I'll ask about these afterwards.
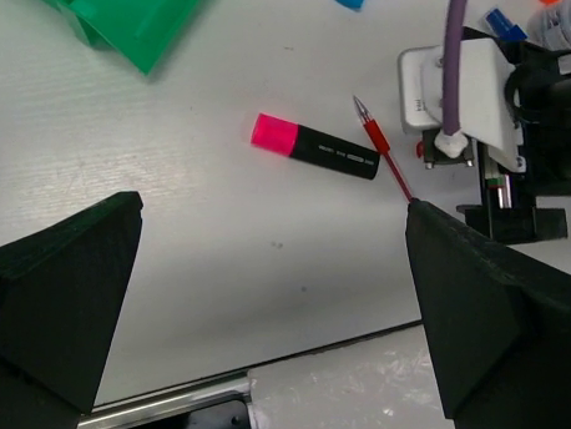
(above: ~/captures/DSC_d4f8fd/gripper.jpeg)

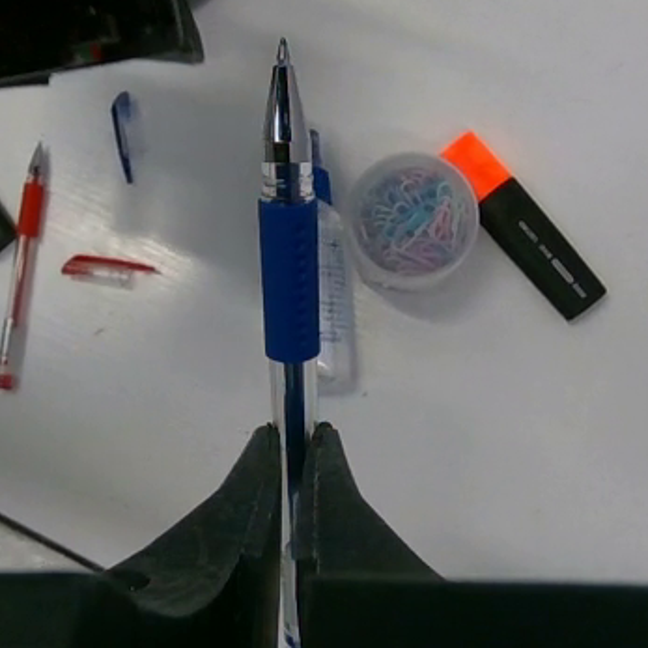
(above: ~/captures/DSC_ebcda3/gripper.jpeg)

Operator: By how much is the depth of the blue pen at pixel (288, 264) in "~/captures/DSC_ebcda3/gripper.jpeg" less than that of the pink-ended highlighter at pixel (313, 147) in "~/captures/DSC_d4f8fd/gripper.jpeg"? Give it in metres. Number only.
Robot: 0.255
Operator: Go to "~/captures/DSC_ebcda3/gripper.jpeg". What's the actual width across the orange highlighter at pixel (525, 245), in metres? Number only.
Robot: 0.026
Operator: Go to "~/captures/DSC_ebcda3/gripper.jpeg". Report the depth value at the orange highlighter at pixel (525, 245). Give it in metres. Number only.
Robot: 0.355
